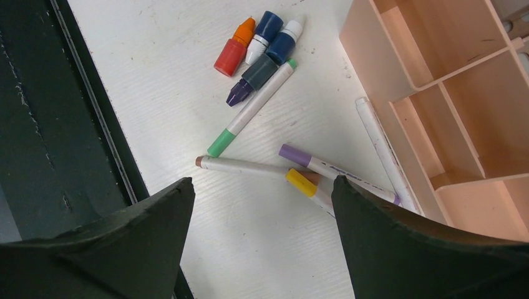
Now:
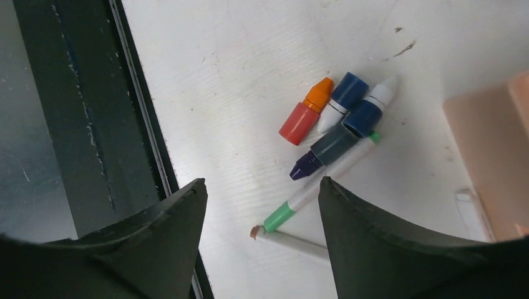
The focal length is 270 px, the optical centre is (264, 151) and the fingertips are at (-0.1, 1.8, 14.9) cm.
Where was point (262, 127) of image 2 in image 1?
[199, 68]
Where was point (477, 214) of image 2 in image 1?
[370, 112]
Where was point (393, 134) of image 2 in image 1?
[306, 61]
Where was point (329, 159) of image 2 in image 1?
[258, 83]
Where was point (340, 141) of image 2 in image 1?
[266, 66]
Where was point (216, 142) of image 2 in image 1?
[158, 86]
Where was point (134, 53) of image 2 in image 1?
[67, 12]
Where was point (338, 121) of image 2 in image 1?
[262, 52]
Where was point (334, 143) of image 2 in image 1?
[261, 68]
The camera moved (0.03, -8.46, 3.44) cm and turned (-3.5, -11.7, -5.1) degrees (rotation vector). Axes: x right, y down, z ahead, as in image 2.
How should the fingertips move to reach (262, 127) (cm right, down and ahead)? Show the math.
Match in image 1: (199, 68)
Lens distortion: small
With the camera's turn undone = (199, 68) rotated by (3.5, 11.7, 5.1) degrees = (263, 49)
Shift in y = 49 − 127 = -78 px
Pixels from centre = 49 − 151 = -102 px
Depth = (focal length × move down − pixels from centre × move ahead) / shift = (270 × (-8.46) − (-102) × 3.44) / (-78) = (-2284.2 − (-350.88)) / (-78) = -1933.32 / (-78) = 24.8 cm
Right of the camera = (x − centre x) × depth / focal length = (262 − 264) × 24.8 / 270 = -0.2 cm
Down from the camera = (y − centre y) × depth / focal length = (127 − 151) × 24.8 / 270 = -2.2 cm
Offset = (right, down, depth) − fingertips = (-0.2, -2.2, 24.8) − (-0.1, 1.8, 14.9) = (-0.1, -4.0, 9.9) cm
Between the fingers? no
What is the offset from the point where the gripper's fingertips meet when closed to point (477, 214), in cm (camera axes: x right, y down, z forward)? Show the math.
Match in image 1: (370, 112)
Lens distortion: small
With the camera's turn undone = (370, 112) rotated by (3.5, 11.7, 5.1) degrees = (446, 103)
Shift in y = 103 − 214 = -111 px
Pixels from centre = 103 − 151 = -48 px
Depth = (focal length × move down − pixels from centre × move ahead) / shift = (270 × (-8.46) − (-48) × 3.44) / (-111) = (-2284.2 − (-165.12)) / (-111) = -2119.08 / (-111) = 19.1 cm
Right of the camera = (x − centre x) × depth / focal length = (477 − 264) × 19.1 / 270 = 15.1 cm
Down from the camera = (y − centre y) × depth / focal length = (214 − 151) × 19.1 / 270 = 4.5 cm
Offset = (right, down, depth) − fingertips = (15.1, 4.5, 19.1) − (-0.1, 1.8, 14.9) = (15.2, 2.7, 4.2) cm
Between the fingers? no
